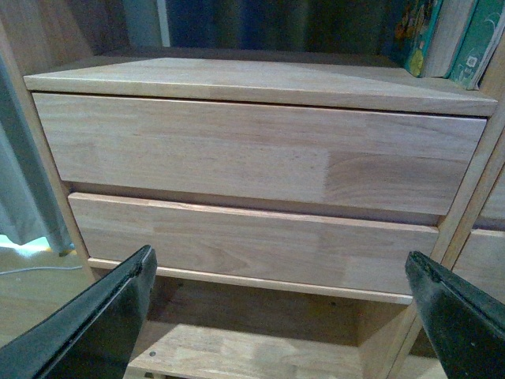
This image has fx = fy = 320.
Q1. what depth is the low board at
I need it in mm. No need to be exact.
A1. 730 mm

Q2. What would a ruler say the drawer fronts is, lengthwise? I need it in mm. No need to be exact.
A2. 549 mm

